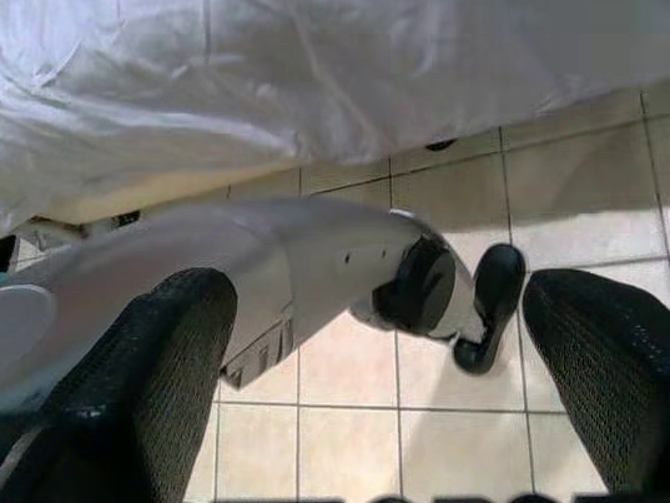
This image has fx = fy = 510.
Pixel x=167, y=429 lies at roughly 7 centimetres from the camera.
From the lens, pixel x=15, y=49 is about 62 centimetres away.
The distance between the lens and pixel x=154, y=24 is 50 centimetres.
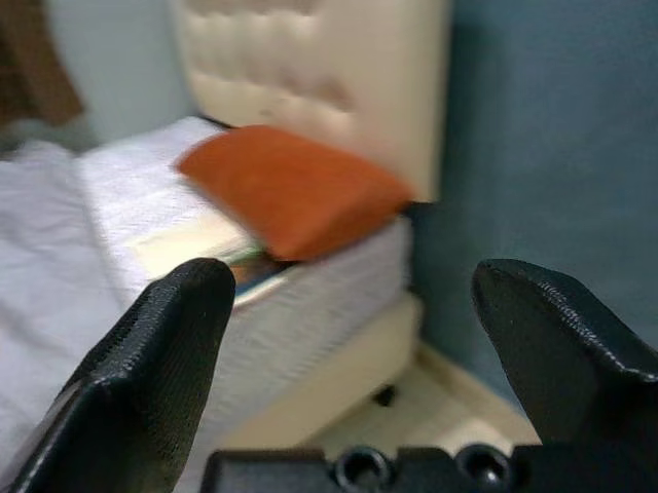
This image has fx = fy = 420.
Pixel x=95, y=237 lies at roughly 75 centimetres from the camera.
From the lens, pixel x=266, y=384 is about 64 centimetres away.
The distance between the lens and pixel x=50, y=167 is 101 centimetres.
